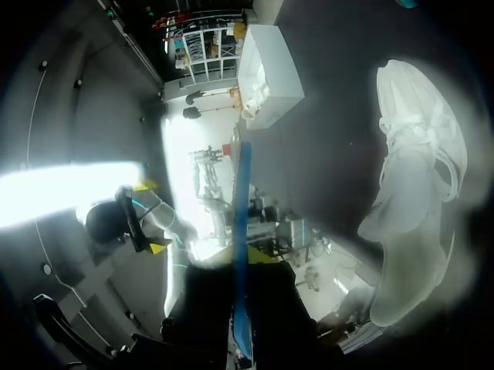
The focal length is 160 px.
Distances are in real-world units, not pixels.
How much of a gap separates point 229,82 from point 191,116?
5.498 feet

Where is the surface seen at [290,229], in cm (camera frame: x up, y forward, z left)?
(-52.7, 190.9, -60.9)

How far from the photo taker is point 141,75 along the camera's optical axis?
3.166 m

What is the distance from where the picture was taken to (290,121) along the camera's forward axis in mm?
485

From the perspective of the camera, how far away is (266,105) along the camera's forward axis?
413 millimetres

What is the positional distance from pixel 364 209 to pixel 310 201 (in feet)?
0.744

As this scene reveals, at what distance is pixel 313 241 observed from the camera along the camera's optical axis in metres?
1.925

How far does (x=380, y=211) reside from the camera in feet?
0.252

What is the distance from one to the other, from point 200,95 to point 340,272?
17.582ft

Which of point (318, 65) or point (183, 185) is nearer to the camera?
point (318, 65)

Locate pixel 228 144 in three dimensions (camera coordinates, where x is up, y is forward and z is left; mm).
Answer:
(1195, 4483, 378)

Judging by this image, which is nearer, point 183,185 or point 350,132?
point 350,132

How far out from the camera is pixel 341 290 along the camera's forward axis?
1.293 meters

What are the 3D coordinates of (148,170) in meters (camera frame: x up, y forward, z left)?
(0.535, 4.547, 2.936)

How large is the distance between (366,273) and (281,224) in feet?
4.661

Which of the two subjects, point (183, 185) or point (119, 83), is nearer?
point (119, 83)

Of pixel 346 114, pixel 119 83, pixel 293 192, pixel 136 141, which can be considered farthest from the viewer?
pixel 136 141

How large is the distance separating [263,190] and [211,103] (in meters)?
4.503

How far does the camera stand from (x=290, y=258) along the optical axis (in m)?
2.942

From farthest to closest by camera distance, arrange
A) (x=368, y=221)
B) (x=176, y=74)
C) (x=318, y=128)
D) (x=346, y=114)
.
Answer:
(x=176, y=74)
(x=318, y=128)
(x=346, y=114)
(x=368, y=221)

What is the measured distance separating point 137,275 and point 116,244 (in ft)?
3.754

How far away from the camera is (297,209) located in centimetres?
58.0

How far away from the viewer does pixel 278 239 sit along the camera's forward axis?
2.214 metres
